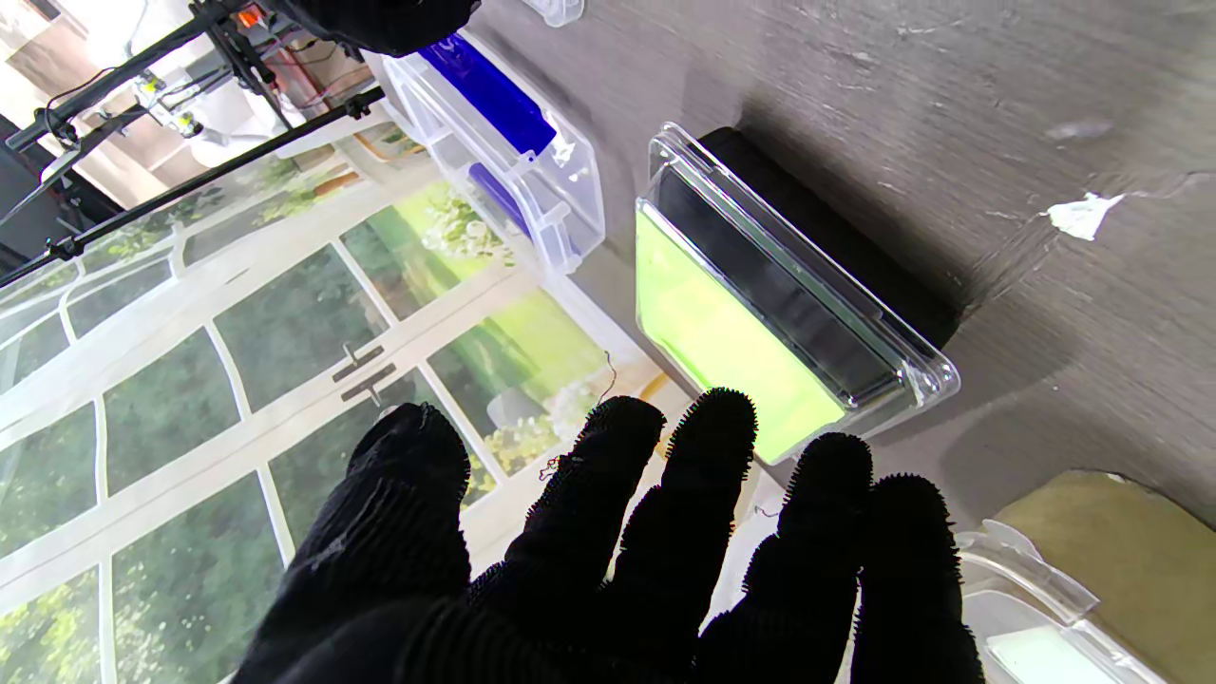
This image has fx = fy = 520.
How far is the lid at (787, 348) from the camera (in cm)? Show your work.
Real size: about 13.2 cm
Edges: (638, 218), (879, 429)
Size in the image = sqrt((879 - 638)^2 + (429 - 218)^2) = 320 px
Depth = focal length * real size / size in the image = 520 * 13.2 / 320 = 21.4 cm
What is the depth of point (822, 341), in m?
0.191
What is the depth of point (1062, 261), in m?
0.149
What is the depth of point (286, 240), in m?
0.814
